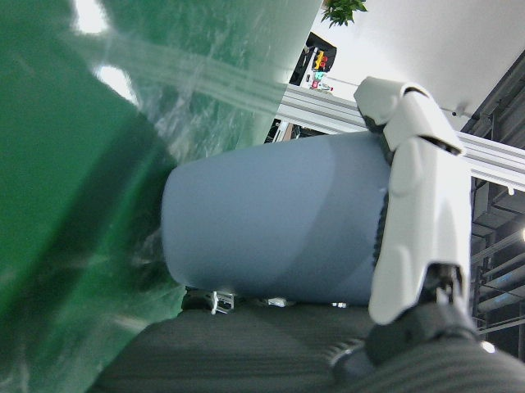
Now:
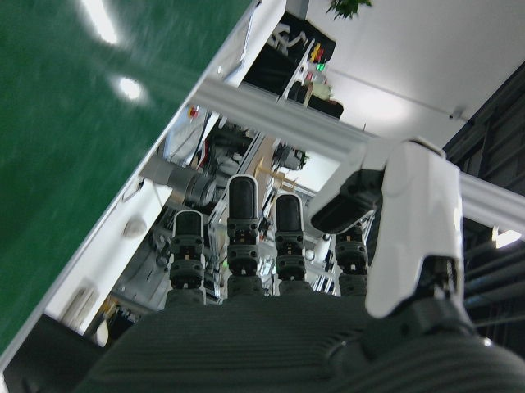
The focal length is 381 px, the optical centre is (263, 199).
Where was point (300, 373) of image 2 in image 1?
on the gripper
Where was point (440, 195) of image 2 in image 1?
moved
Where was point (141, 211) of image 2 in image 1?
hidden
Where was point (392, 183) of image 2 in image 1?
moved
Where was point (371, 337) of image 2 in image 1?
on the gripper
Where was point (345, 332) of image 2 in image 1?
on the gripper
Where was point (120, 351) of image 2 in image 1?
on the gripper
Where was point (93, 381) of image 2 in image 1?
on the gripper
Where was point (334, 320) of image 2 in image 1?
on the gripper
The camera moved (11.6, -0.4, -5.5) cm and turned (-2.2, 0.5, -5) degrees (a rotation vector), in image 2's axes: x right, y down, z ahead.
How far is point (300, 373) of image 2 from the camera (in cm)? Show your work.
In image 1: it moves with the camera, so can't triangulate
Depth by eye ≈ 10.3 cm
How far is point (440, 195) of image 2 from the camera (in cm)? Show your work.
In image 1: it moved, so can't triangulate
Depth by eye ≈ 11.4 cm
